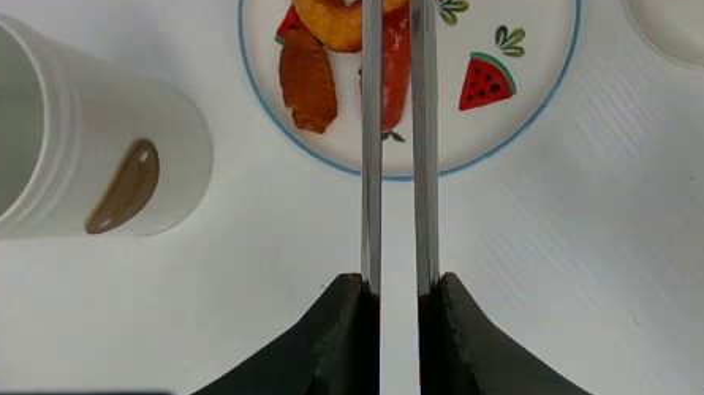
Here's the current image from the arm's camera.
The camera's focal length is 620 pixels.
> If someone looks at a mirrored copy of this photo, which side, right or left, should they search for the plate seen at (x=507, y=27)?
left
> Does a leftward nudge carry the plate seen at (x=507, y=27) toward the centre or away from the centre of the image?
toward the centre
